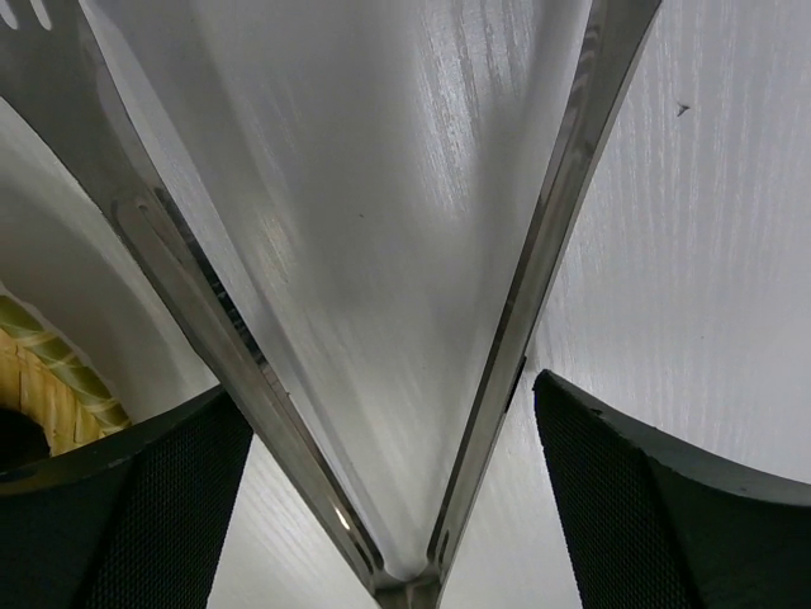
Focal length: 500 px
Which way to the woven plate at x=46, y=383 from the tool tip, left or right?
left

